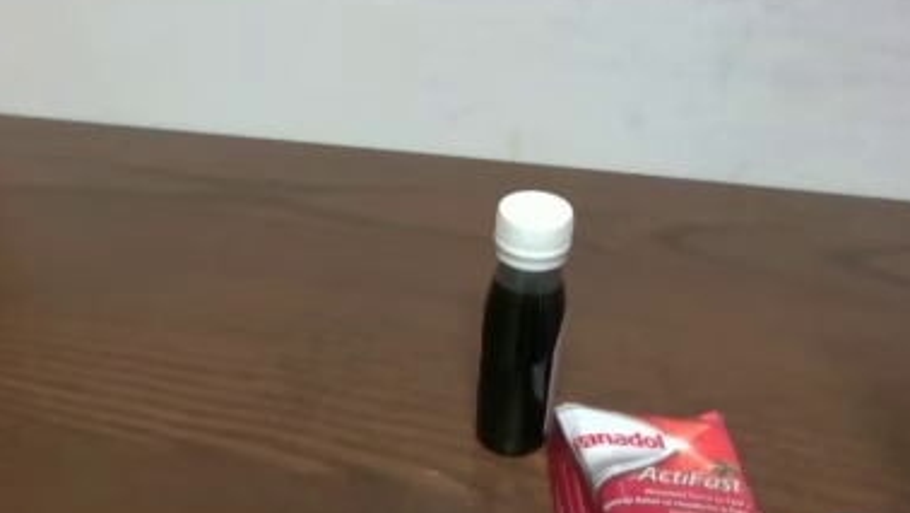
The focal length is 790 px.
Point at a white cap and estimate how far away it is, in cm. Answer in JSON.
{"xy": [533, 225], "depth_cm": 29.7}
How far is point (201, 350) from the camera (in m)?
0.409
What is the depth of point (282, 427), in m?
0.360
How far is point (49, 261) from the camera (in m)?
0.485
